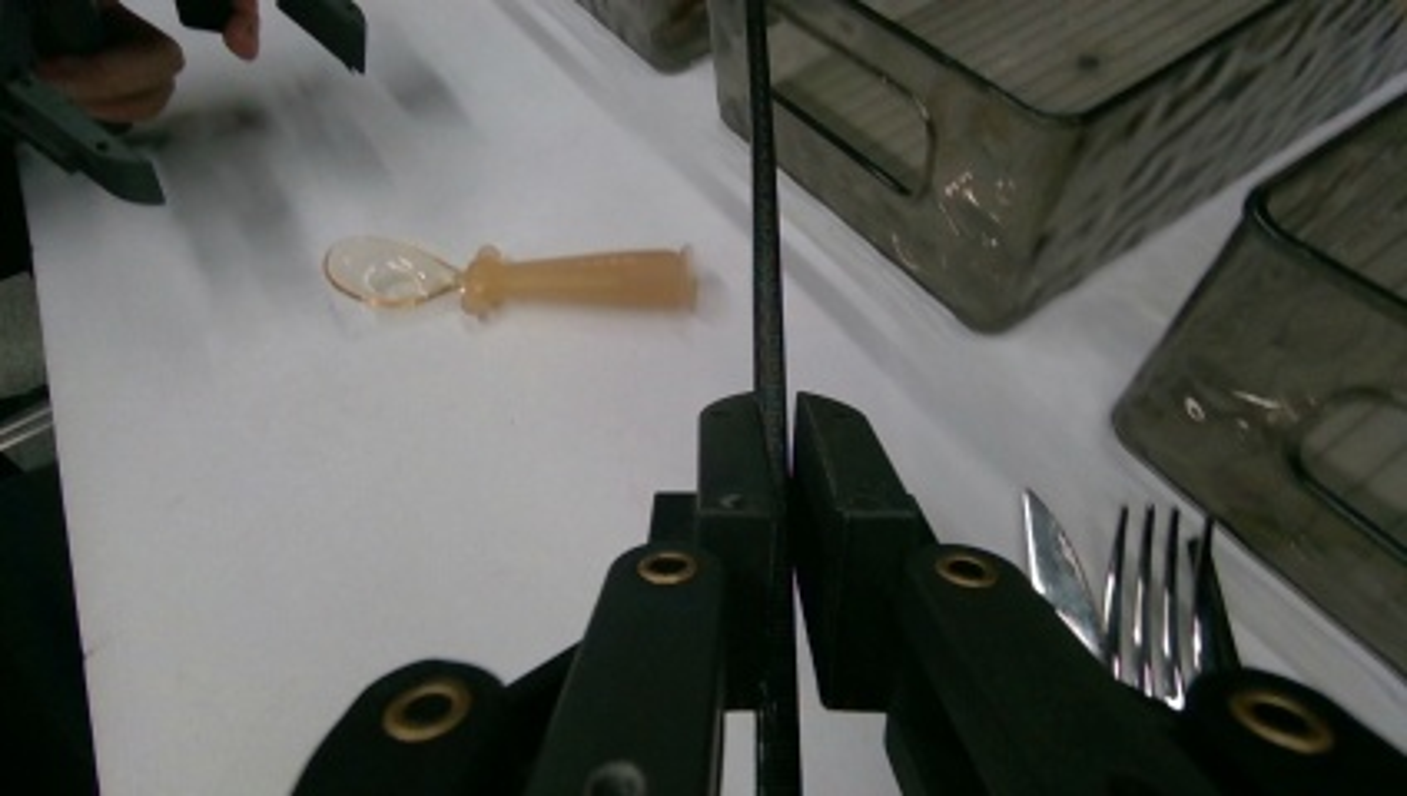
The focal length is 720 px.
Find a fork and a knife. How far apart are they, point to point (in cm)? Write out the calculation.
Fork: pixel (1169, 641), depth ≈ 16.3 cm
Knife: pixel (1056, 575), depth ≈ 17.5 cm
Gap across the image ≈ 2.4 cm
Depth gap = 17.5 - 16.3 = 1.2 cm
Total distance = √(gap across the image² + depth gap²) = √(2.4² + 1.2²) = 2.7 cm
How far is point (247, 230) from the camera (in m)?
0.293
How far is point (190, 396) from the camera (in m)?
0.246
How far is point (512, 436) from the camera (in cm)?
21.9
